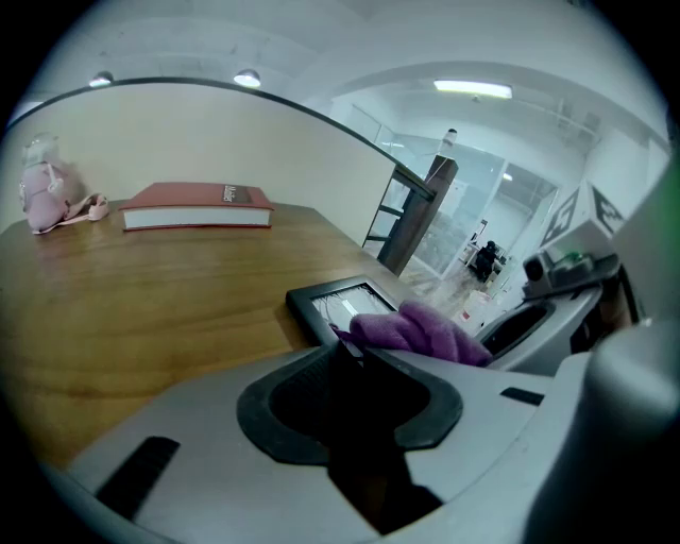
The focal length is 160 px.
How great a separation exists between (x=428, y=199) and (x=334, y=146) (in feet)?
2.868

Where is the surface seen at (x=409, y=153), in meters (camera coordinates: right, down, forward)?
(1.433, -2.500, 2.868)

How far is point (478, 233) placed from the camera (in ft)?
9.957

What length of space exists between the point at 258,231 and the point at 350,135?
398 mm

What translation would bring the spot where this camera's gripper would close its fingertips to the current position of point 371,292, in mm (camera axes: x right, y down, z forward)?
(26, -24, 82)

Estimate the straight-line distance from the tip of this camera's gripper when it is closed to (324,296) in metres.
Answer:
0.060

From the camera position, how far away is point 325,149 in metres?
0.385

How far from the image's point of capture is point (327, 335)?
119 millimetres

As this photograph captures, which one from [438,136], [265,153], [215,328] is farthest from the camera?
[438,136]

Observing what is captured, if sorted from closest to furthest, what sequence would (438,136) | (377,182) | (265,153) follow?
1. (265,153)
2. (377,182)
3. (438,136)

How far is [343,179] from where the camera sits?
0.475 meters

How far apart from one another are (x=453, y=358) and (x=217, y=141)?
1.603 ft

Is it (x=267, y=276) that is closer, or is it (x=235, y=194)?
(x=267, y=276)

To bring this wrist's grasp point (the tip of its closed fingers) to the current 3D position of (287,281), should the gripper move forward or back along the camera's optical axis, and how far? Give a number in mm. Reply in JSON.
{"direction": "forward", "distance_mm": 66}

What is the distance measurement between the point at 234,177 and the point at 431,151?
144.64 inches

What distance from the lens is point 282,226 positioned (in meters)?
0.292

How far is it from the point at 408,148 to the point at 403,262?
10.321 feet

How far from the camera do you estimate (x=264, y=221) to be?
0.848 feet

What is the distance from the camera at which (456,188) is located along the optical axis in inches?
89.74

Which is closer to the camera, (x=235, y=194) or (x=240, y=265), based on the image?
(x=240, y=265)

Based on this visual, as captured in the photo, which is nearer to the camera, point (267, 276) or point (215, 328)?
point (215, 328)

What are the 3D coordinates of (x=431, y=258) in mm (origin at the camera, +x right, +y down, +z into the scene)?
(1689, -195, 2817)

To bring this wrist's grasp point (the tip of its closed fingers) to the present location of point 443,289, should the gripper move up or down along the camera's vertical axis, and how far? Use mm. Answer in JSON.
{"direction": "down", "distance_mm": 285}

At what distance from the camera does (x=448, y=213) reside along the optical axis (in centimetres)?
247.5

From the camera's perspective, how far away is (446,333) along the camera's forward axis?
2.87 inches

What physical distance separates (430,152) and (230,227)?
3774 mm

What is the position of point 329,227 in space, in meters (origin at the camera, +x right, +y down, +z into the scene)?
(-0.032, -0.099, 0.376)
